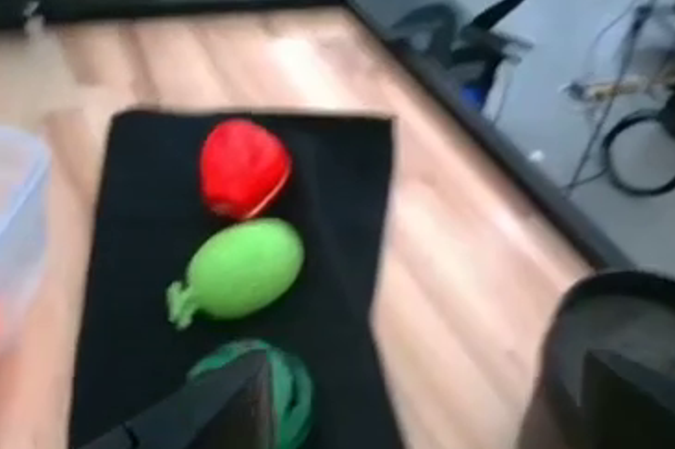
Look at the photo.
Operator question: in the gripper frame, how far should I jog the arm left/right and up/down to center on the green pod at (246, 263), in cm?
Shift 8.5 centimetres to the left and 5.8 centimetres down.
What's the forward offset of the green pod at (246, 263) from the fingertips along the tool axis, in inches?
It's 8.6 inches.
